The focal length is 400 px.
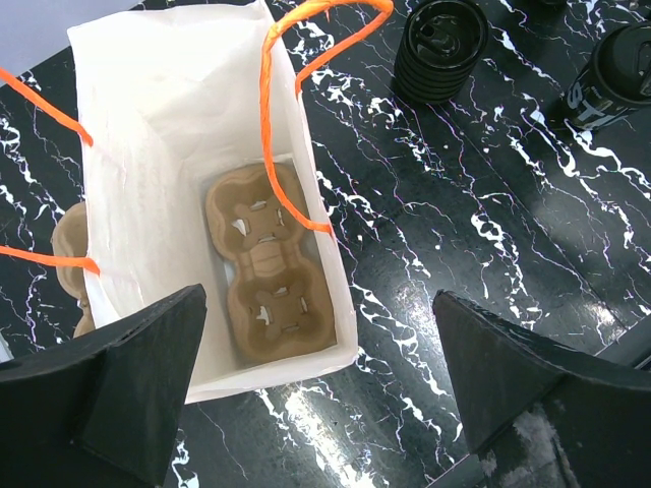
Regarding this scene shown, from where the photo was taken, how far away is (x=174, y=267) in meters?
0.32

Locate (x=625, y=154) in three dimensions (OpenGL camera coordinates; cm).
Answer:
(36.1, 11.4, -47.5)

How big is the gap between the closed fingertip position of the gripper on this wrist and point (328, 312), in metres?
0.28

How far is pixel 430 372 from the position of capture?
0.43 m

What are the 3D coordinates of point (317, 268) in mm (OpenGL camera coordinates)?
(-10, -23, -438)

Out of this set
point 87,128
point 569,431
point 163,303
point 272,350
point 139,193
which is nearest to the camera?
point 569,431

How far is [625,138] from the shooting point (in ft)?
1.57

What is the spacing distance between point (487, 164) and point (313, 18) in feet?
0.98

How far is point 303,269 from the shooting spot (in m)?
0.43

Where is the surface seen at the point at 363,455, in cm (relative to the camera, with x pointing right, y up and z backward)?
(3.9, -22.2, -42.0)

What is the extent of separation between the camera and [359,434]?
16.71 inches

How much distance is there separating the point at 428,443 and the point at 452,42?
1.443 feet

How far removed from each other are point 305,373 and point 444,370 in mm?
290

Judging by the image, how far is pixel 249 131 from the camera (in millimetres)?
373

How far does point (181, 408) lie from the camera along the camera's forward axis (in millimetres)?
123

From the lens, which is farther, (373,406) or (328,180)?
(328,180)

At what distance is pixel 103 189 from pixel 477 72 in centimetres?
46.5

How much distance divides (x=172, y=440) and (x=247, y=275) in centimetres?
31.3

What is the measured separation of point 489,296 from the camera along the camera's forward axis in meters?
0.45

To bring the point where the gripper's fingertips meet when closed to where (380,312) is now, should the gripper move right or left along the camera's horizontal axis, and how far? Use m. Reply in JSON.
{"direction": "right", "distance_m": 0.063}

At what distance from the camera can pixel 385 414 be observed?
1.403 feet

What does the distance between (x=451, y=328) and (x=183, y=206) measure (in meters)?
0.31

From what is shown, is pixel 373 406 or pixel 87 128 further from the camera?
pixel 373 406

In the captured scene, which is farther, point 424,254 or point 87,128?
point 424,254

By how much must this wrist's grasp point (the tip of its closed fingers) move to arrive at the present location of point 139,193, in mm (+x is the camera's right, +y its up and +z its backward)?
(-130, 57, -129)

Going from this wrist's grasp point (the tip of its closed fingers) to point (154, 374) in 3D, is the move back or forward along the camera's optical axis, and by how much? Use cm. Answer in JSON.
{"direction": "back", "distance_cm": 4.7}

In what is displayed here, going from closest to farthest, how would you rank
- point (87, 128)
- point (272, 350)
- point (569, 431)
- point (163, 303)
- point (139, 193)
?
point (569, 431)
point (163, 303)
point (87, 128)
point (139, 193)
point (272, 350)
